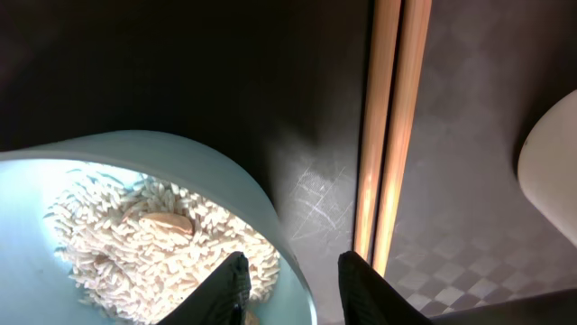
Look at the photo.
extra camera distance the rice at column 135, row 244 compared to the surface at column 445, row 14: 2.3 centimeters
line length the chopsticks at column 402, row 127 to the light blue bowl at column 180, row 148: 7.8 centimeters
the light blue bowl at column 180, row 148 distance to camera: 9.0 centimeters
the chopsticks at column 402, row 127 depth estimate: 10.8 centimeters
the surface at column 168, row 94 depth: 10.0 centimeters
